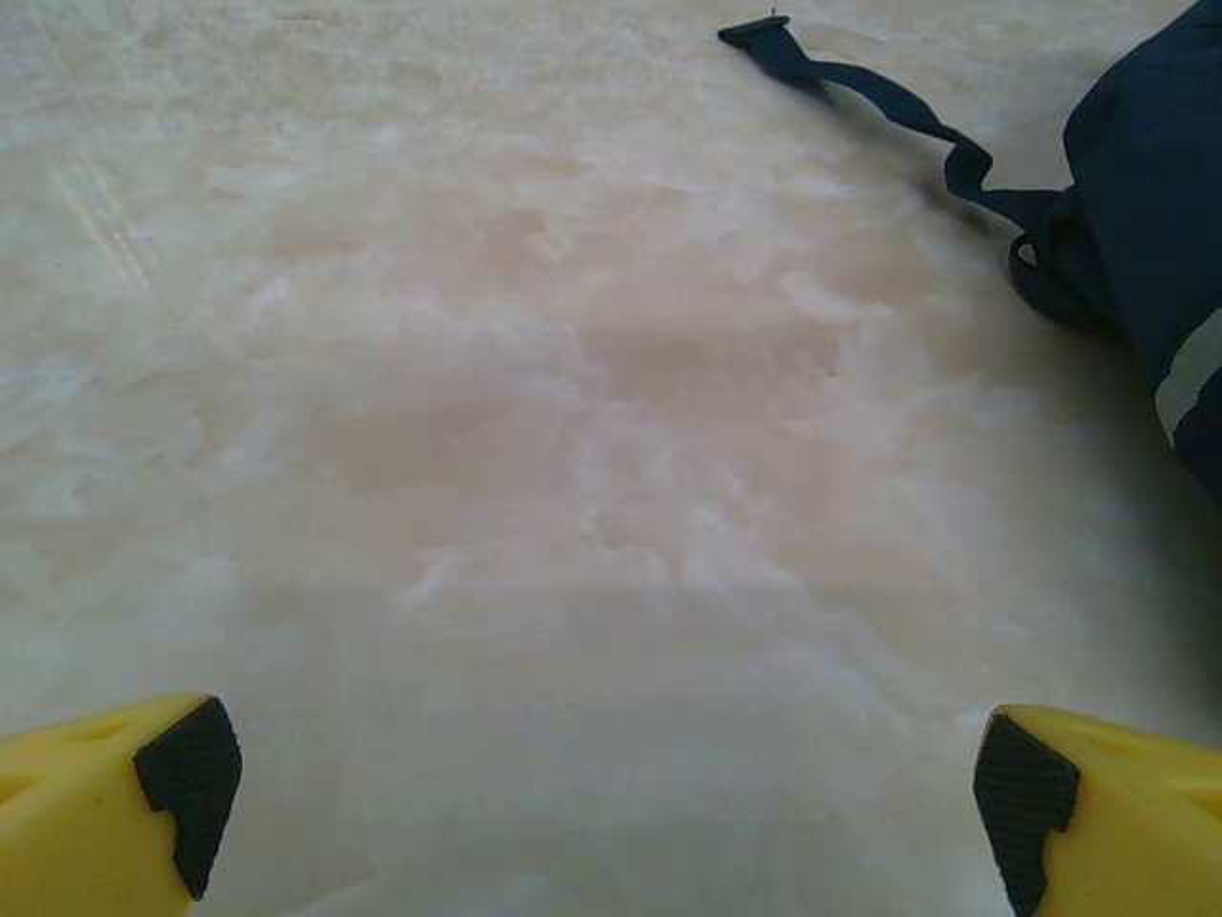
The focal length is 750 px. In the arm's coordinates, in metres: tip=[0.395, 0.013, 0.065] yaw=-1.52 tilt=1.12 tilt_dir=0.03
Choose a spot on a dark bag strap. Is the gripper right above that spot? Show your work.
Dark bag strap: pixel (766, 39)
Where the gripper would land: (590, 834)
Offset right in the image ≈ 0.067 m
Offset up in the image ≈ 0.293 m
Image right, in the arm's axes = (cos(yaw), sin(yaw)) = (cos(-1.52), sin(-1.52)) = (0.051, -0.999)
Image up, in the arm's axes = (-sin(yaw), cos(yaw)) = (0.999, 0.051)
Move = offset right · image right + offset up · image up = 0.067 · (0.051, -0.999) + 0.293 · (0.999, 0.051) = (0.296, -0.052) m
New position = tip + move = (0.395, 0.013) + (0.296, -0.052) = (0.691, -0.039) m
Length of the move = √(0.296² + (-0.052)²) = 0.301 m
Lined up (within 0.02 m)? 0.301 ≥ 0.02, so no
